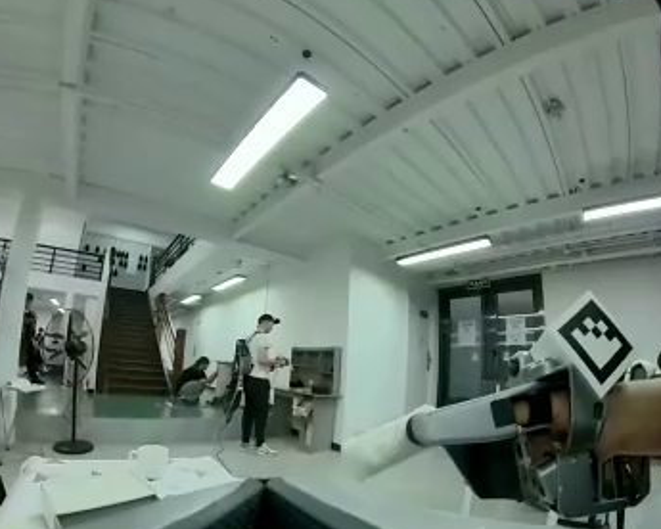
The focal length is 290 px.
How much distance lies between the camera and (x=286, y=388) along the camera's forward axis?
158.16 inches

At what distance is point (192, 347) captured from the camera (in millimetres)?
4590

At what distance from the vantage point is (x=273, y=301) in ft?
15.915

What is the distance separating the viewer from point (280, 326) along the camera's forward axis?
4.544 m

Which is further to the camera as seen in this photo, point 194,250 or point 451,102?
point 194,250

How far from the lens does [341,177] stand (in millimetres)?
3052

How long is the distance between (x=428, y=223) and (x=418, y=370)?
2.483 m

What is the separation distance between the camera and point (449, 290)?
5.660 metres

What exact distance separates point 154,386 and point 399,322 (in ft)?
13.151

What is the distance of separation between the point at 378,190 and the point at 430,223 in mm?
1019

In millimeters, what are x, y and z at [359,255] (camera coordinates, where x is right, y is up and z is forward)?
(399, 123, 4168)

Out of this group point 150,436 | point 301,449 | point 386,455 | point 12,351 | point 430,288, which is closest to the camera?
point 386,455

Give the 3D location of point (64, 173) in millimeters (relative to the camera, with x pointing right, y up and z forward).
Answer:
(-2775, 1202, 2393)

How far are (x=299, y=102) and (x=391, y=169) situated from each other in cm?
145.8

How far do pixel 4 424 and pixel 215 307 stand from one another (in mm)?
3737

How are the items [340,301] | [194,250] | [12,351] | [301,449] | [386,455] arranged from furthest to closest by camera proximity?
[194,250] → [340,301] → [301,449] → [12,351] → [386,455]

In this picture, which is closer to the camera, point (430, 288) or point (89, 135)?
point (89, 135)

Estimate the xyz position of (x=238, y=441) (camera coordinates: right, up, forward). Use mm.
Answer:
(-1084, -2190, 3012)

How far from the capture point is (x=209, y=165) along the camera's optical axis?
2757 mm

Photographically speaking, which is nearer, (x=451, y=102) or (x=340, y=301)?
(x=451, y=102)

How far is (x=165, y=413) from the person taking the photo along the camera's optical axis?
9.342 feet

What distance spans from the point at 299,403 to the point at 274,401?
488 millimetres

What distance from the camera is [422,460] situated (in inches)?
117.18
